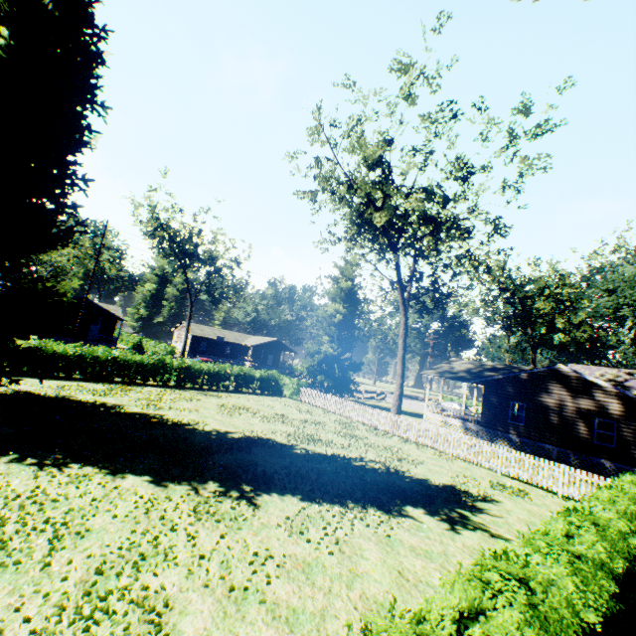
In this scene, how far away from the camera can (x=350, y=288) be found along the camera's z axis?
35844mm

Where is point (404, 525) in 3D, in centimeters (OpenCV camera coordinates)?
(240, 572, 878)

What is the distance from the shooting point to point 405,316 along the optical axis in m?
23.7

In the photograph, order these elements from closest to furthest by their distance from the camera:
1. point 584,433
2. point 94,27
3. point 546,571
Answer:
point 546,571 → point 94,27 → point 584,433

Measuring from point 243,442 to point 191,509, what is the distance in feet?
20.1

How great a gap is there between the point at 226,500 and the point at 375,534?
391 cm

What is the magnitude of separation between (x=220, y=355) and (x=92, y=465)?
54571mm

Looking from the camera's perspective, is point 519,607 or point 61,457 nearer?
point 519,607

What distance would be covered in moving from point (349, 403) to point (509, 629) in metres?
21.5

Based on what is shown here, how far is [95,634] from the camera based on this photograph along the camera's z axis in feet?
13.7

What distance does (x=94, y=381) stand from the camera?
21.2 metres

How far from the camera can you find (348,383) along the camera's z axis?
36.2 metres

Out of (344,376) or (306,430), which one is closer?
(306,430)

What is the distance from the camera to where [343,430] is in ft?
64.8

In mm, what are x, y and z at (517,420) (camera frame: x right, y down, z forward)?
(19277, 9951, 30766)

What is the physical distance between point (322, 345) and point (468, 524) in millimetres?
26932

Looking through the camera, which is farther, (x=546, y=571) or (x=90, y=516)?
(x=90, y=516)

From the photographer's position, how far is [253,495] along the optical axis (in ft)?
29.0

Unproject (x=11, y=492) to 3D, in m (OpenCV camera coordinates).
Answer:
(-6.73, 3.83, 6.98)

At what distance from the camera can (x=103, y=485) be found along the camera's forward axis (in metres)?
7.90

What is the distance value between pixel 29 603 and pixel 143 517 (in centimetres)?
255

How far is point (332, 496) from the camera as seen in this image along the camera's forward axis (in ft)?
32.2

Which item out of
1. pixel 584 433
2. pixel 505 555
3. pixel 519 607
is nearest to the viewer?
pixel 519 607
